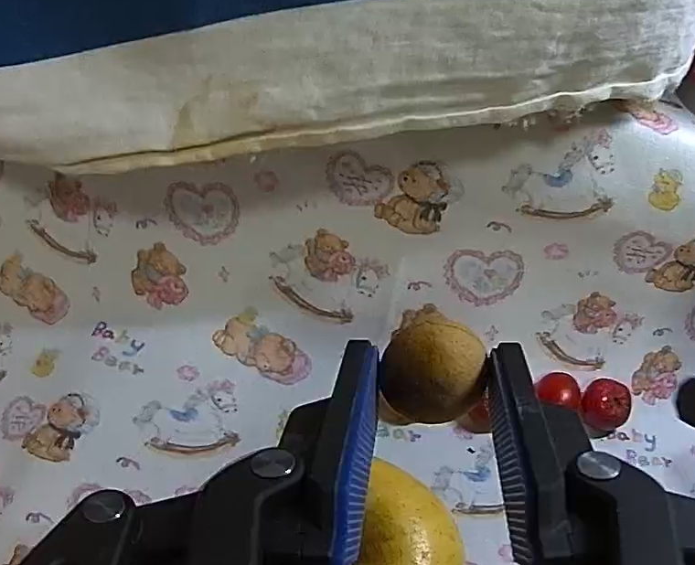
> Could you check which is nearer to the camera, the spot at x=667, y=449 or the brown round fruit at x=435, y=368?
the brown round fruit at x=435, y=368
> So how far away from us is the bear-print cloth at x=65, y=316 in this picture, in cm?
~27.3cm
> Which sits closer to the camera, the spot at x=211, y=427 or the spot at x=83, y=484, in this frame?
the spot at x=83, y=484
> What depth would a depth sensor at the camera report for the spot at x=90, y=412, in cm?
~23.2cm
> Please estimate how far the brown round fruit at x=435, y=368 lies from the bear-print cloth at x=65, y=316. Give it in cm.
~23.1cm
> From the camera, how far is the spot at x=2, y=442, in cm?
~21.9cm
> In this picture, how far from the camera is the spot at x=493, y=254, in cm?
~24.7cm
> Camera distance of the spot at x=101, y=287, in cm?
~27.2cm
